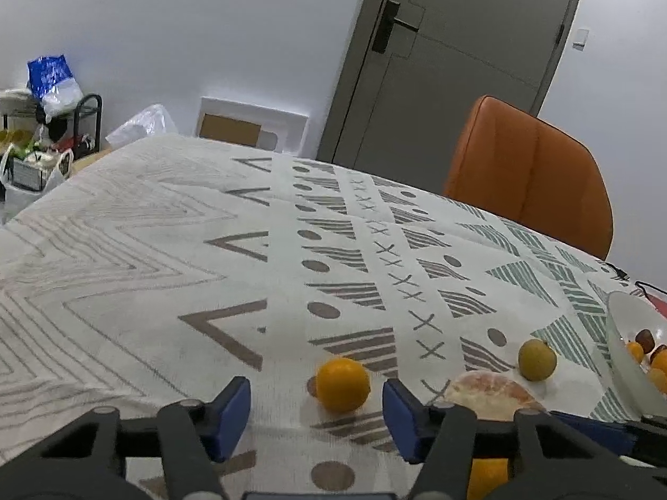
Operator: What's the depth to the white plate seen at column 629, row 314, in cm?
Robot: 29.9 centimetres.
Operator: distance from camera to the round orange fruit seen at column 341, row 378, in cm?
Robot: 16.1 centimetres.
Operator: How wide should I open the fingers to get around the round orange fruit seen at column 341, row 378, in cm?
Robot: 2.3 centimetres.
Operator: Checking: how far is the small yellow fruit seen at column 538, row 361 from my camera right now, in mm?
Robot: 213 millimetres.
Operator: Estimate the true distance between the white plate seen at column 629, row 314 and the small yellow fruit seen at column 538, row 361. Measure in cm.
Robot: 19.2 centimetres.
